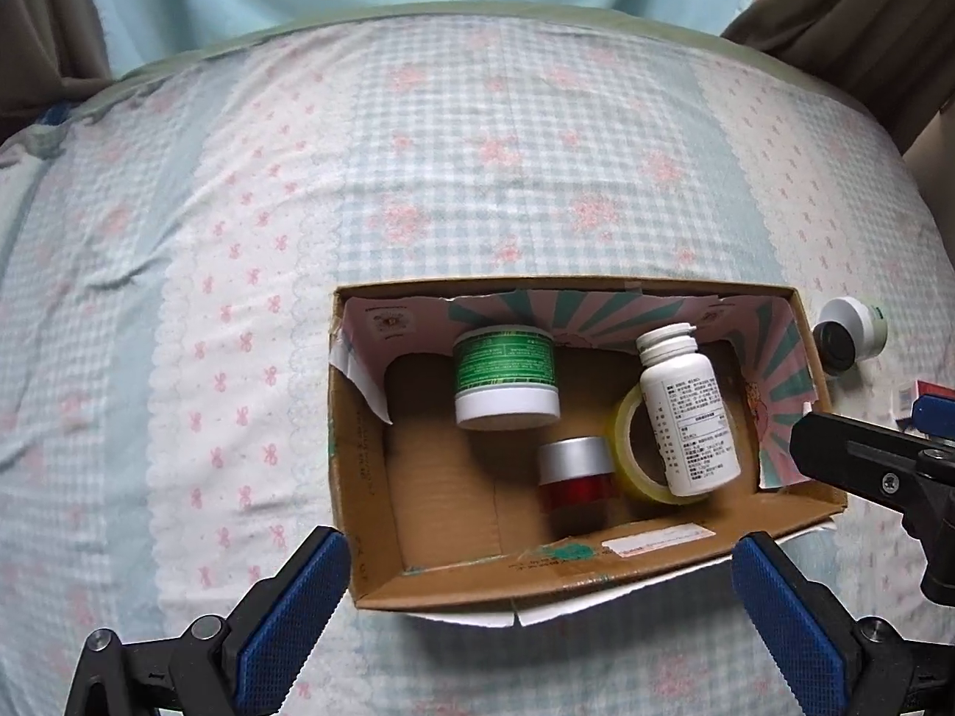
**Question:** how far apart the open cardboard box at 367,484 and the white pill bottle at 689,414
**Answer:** approx. 19.6 cm

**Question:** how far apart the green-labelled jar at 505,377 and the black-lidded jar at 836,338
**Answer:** approx. 31.4 cm

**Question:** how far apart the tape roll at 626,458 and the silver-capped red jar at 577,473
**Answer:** approx. 4.0 cm

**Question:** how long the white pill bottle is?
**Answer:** approx. 10.7 cm

